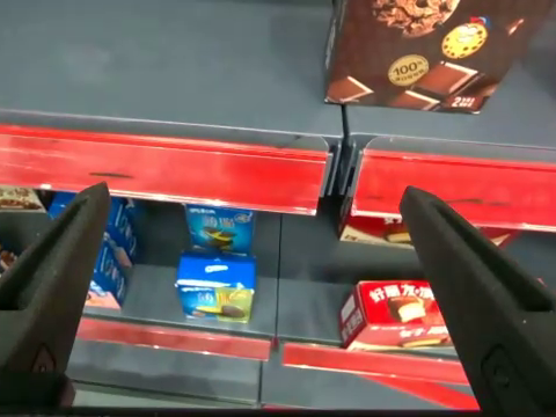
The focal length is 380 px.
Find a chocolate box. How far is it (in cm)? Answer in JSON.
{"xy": [424, 52], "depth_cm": 18.3}
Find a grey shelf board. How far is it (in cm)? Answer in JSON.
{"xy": [198, 68], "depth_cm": 23.5}
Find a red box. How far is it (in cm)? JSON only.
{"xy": [390, 319], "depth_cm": 44.5}
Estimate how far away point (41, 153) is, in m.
0.22
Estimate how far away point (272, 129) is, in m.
0.21
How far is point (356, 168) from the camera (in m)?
0.21
